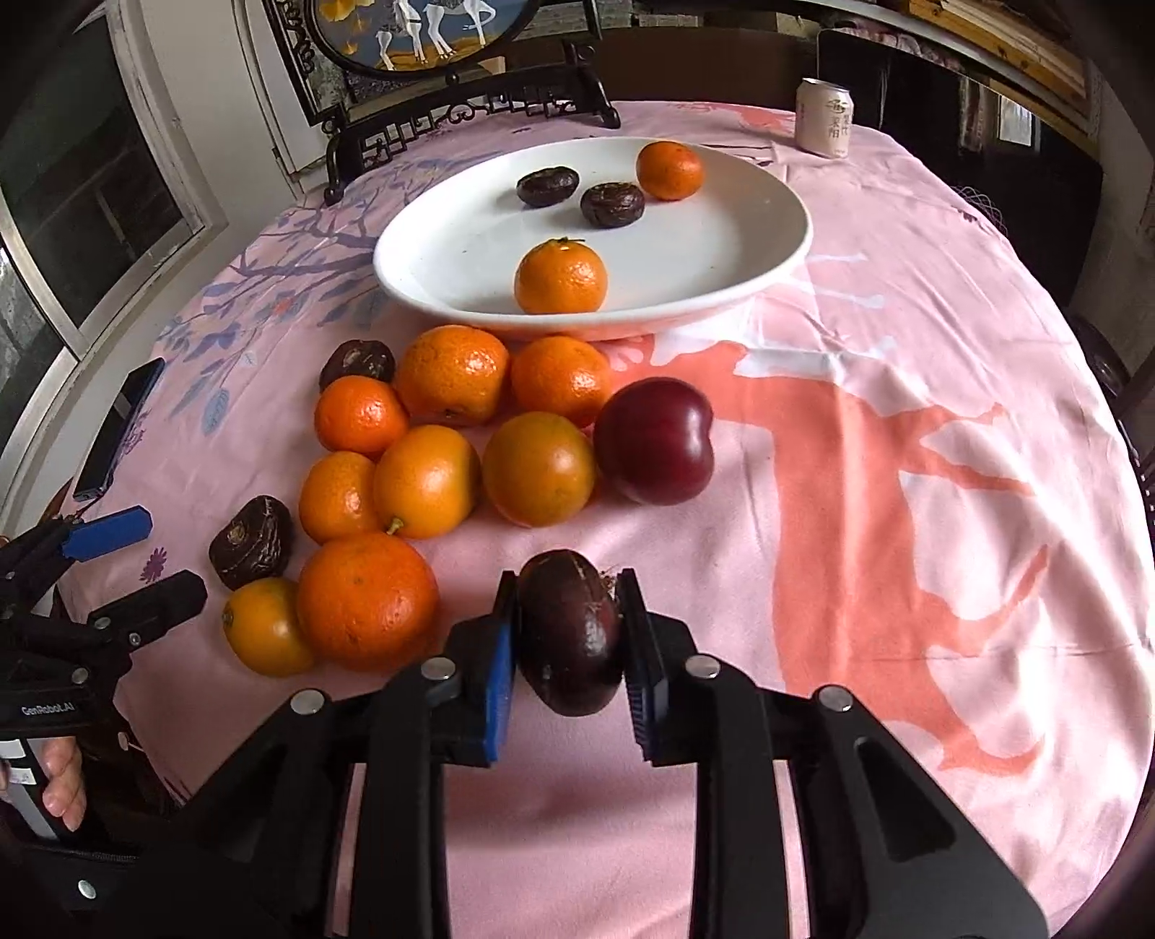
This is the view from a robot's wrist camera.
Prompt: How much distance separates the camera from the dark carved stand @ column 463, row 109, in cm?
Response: 43.3

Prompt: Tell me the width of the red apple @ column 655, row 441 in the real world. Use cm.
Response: 3.6

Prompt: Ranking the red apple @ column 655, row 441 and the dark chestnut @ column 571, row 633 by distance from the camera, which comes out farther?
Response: red apple

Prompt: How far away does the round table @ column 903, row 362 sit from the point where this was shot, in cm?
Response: 16.2

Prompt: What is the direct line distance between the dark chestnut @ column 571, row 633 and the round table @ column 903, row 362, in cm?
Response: 19.2

